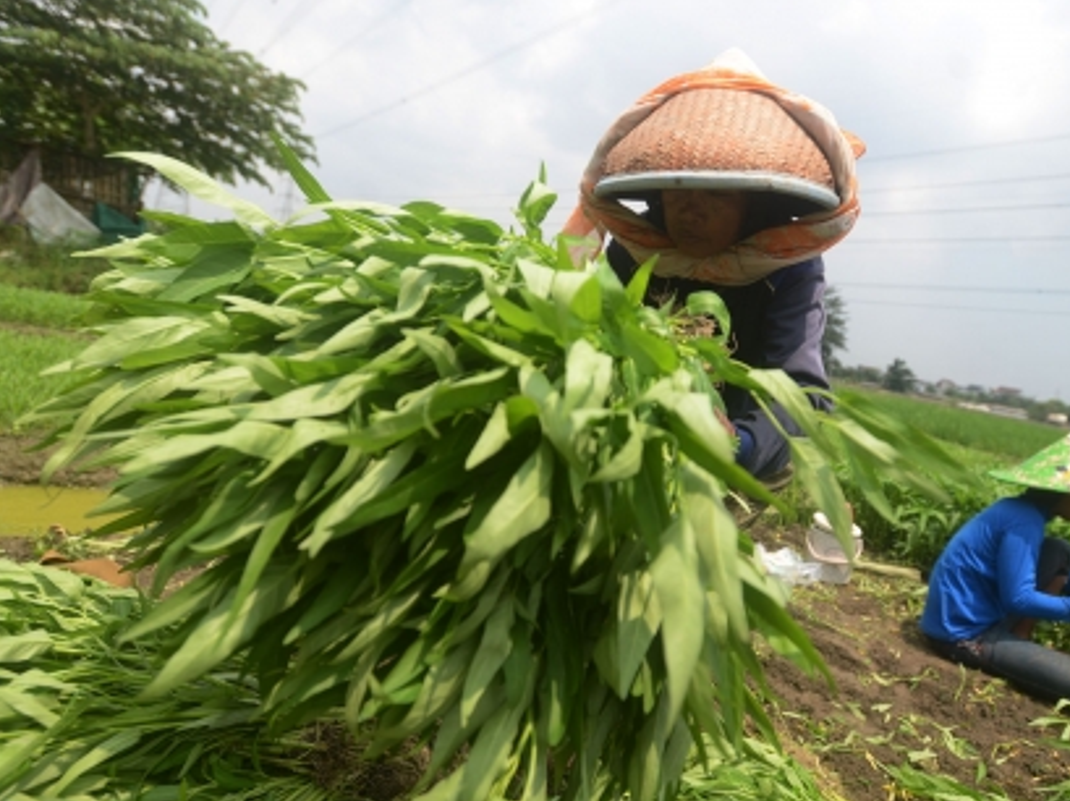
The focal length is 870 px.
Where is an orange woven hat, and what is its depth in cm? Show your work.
Position in the image: (723, 158)
Opposite edges: (579, 184), (862, 153)
Size in pixels = sqrt((862 - 579)**2 + (184 - 153)**2) = 285 px
Real size ~ 42.4 cm
Distance from the camera = focal length * real size / size in pixels = 870 * 42.4 / 285 = 129.4 cm
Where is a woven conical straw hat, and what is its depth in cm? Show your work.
Position in the image: (720, 150)
Opposite edges: (613, 147), (828, 160)
Size in pixels = sqrt((828 - 613)**2 + (160 - 147)**2) = 215 px
Real size ~ 30.9 cm
Distance from the camera = focal length * real size / size in pixels = 870 * 30.9 / 215 = 125.0 cm
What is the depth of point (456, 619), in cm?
81.3
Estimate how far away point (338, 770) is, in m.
1.080
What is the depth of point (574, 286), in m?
0.803
